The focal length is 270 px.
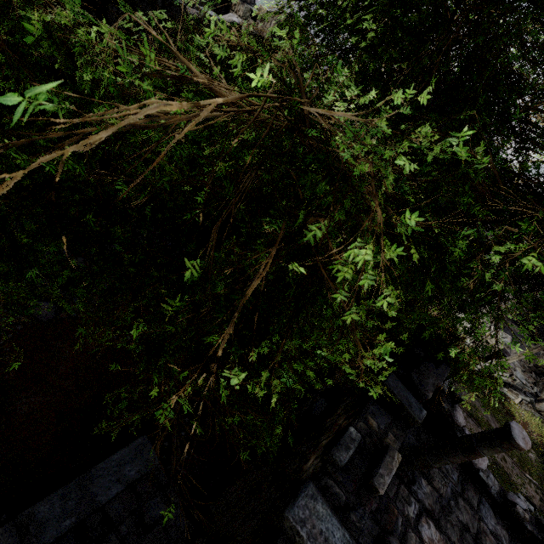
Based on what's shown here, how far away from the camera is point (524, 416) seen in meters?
16.7

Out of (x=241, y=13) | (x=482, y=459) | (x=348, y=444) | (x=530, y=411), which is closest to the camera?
(x=348, y=444)

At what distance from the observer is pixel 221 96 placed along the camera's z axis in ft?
4.74

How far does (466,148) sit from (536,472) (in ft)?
69.4

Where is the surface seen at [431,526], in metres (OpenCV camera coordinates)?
(4.76, 7.60, 8.12)

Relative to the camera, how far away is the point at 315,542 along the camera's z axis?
269 cm

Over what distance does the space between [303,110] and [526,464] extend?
20.8 meters

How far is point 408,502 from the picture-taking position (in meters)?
8.29

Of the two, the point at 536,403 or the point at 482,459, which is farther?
the point at 536,403

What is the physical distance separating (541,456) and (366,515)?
19.5m

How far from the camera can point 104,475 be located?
588 centimetres

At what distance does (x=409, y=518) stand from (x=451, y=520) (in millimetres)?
1737

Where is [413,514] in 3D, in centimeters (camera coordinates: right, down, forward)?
(423, 725, 812)

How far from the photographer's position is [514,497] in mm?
9375

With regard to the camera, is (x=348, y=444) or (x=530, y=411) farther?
(x=530, y=411)

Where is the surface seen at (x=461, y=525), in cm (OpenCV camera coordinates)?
(593, 795, 852)

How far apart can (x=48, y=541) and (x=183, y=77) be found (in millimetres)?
7891

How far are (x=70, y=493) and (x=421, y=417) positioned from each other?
6.91 meters

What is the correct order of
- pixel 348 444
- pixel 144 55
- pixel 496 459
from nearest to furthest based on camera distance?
pixel 144 55 < pixel 348 444 < pixel 496 459

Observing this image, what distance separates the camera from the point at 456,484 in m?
9.39

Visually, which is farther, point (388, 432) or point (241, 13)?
point (241, 13)

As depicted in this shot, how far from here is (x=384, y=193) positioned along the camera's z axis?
221cm

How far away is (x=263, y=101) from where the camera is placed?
117 cm
